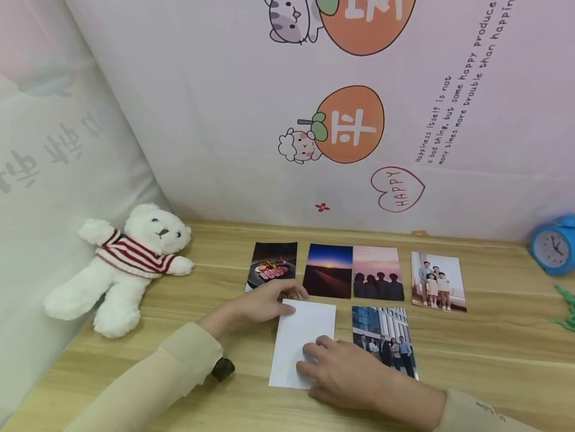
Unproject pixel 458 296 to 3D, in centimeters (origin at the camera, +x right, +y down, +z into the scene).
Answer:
(34.3, 17.9, 54.9)

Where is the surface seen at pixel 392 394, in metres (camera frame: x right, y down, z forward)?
(0.130, 0.245, 0.344)

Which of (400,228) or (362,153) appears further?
(400,228)

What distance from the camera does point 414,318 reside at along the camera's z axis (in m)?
0.520

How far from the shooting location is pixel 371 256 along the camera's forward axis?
2.103 ft

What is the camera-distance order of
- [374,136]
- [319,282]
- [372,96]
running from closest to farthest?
1. [372,96]
2. [374,136]
3. [319,282]

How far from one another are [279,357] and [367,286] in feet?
0.753

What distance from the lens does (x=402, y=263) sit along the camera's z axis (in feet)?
2.037

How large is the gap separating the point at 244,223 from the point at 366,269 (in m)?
0.335

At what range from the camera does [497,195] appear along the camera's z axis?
54.9 cm

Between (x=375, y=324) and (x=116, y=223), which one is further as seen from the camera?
(x=116, y=223)

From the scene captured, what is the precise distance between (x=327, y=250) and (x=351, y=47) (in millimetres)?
447

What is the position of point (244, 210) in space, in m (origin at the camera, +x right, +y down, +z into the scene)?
(-0.107, -0.015, 0.721)

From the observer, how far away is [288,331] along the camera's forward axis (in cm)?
49.8

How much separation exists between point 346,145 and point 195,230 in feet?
1.479

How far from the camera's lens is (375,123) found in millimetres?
493

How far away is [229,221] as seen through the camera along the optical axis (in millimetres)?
756

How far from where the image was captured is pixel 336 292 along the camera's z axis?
0.573 meters

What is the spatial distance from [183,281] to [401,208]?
1.684 feet

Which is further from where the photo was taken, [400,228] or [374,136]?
[400,228]

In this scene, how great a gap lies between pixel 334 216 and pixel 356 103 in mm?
307

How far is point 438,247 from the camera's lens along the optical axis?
0.661m

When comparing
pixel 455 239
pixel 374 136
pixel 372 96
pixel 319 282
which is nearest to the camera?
pixel 372 96
